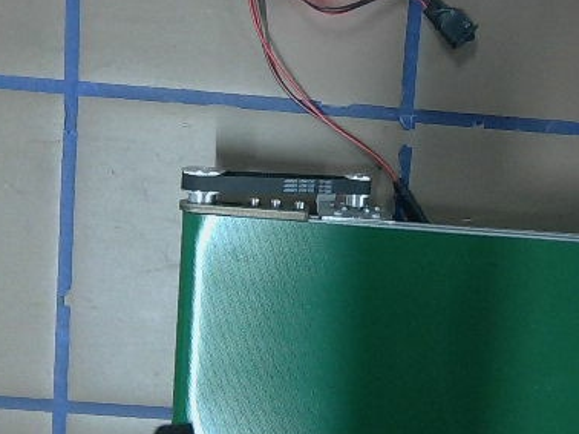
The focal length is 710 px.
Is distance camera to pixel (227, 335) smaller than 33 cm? no
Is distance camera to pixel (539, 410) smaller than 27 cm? no
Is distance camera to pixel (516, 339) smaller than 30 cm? no
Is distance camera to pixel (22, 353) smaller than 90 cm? yes
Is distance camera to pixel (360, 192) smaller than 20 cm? no
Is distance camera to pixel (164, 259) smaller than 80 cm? yes
